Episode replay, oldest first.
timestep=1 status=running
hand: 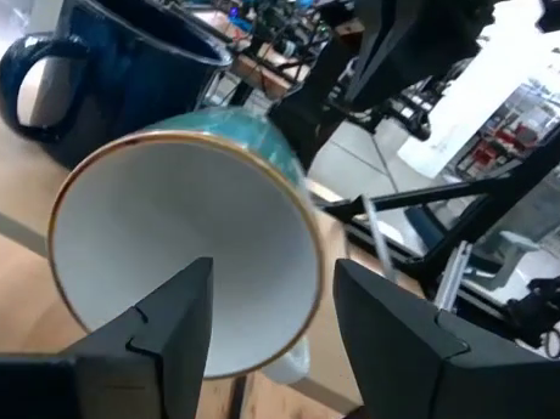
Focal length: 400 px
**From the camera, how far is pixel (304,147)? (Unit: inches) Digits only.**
26.6

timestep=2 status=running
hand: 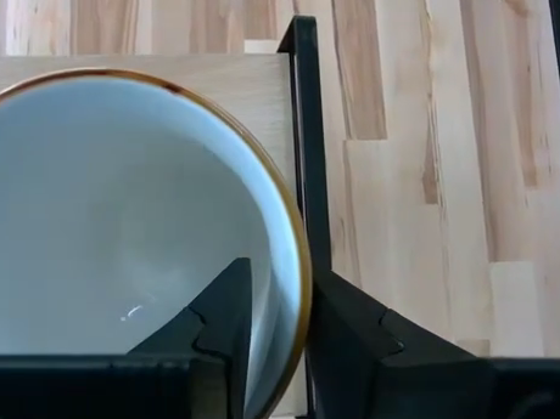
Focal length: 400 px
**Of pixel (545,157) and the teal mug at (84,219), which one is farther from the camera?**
pixel (545,157)

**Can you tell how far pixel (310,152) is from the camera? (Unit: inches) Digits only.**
7.4

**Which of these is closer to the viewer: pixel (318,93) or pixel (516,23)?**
pixel (318,93)

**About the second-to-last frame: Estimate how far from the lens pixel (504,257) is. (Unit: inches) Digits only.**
95.6

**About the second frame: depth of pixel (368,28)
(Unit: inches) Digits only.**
15.6

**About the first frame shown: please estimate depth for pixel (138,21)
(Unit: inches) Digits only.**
9.5

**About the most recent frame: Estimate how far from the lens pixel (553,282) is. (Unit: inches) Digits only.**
15.5

